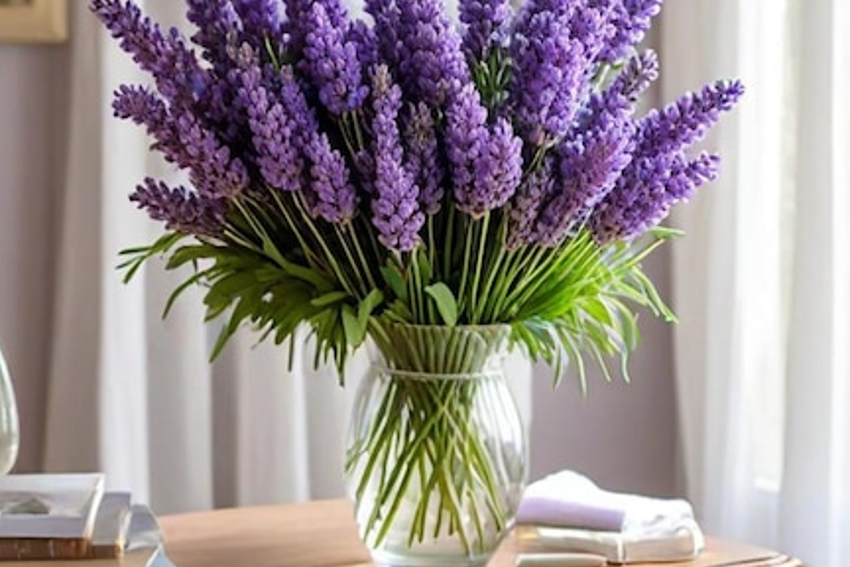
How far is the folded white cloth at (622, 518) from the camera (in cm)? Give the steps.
Opposite edges: (518, 504), (704, 538)
Actual size ≈ 21.5 cm
Size in the image = sqrt((704 - 518)^2 + (538 - 504)^2) = 189 px
Focal length ≈ 1860 px
Depth = focal length * actual size / size in the image = 1860 * 21.5 / 189 = 211.6 cm
